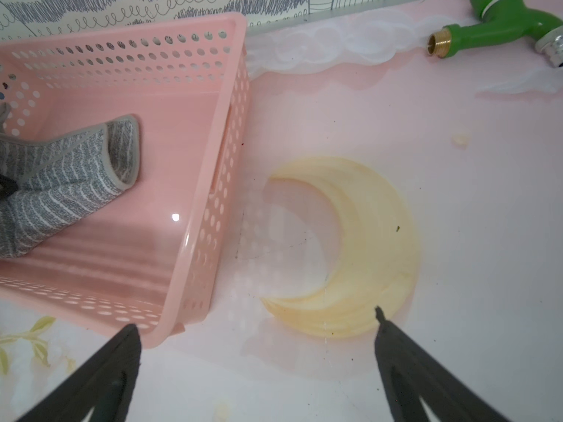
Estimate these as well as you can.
<question>Compute the distance between the fingertips and the cloth at <70, 173>. I need it in centimeters.</question>
<answer>30.0</answer>
